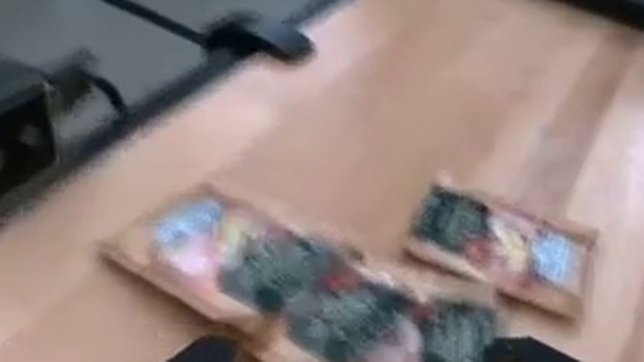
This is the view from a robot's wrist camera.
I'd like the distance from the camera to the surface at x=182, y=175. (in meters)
0.297

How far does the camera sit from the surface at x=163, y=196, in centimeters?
28.5

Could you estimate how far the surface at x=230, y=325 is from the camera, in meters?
0.226

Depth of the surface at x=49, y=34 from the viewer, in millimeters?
1960

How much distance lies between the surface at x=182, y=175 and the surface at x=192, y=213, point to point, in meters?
0.035

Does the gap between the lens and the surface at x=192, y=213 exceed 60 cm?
no

